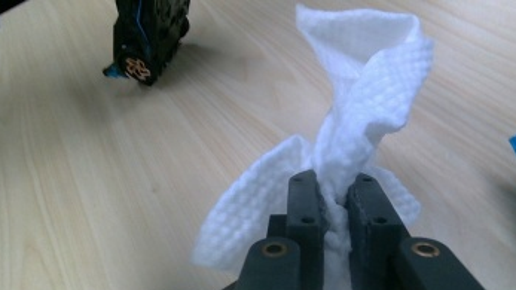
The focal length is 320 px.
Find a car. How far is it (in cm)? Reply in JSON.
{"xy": [152, 26], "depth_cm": 21.7}
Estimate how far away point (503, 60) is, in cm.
18.3
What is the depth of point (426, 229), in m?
0.142
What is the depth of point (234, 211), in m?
0.111
